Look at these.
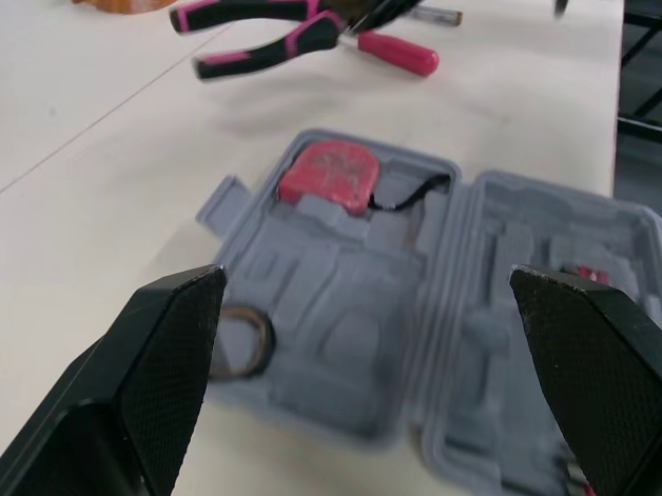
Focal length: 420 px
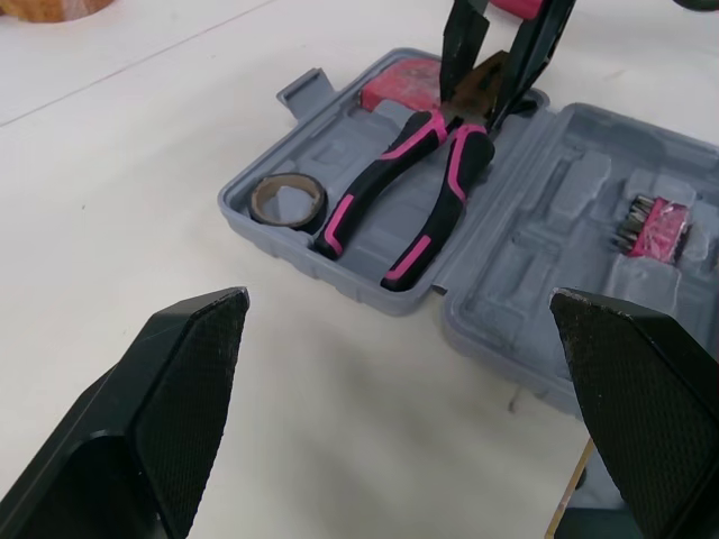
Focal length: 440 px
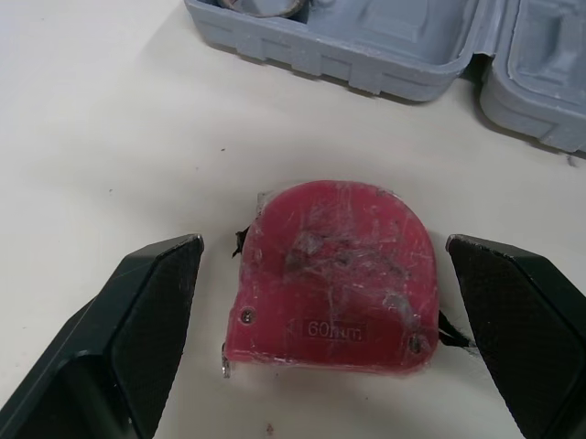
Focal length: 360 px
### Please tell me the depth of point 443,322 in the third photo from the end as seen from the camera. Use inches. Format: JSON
{"value_in": 8.3}

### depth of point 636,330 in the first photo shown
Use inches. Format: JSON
{"value_in": 2.6}

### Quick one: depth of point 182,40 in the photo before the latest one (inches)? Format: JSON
{"value_in": 14.7}

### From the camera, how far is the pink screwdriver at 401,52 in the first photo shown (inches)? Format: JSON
{"value_in": 15.3}

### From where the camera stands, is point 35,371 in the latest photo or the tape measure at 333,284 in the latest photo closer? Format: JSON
{"value": "point 35,371 in the latest photo"}

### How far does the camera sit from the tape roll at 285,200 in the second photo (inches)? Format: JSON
{"value_in": 9.4}

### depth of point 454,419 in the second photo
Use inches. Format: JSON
{"value_in": 6.9}

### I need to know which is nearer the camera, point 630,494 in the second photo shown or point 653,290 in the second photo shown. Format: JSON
{"value": "point 630,494 in the second photo shown"}

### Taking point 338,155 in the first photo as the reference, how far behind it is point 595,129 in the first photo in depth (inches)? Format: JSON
{"value_in": 2.3}

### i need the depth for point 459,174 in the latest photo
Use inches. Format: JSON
{"value_in": 4.9}

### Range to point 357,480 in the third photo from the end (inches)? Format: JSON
{"value_in": 7.0}

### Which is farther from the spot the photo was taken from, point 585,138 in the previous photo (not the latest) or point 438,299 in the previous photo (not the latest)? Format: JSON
{"value": "point 585,138 in the previous photo (not the latest)"}

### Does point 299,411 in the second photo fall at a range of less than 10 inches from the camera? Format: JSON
{"value": true}

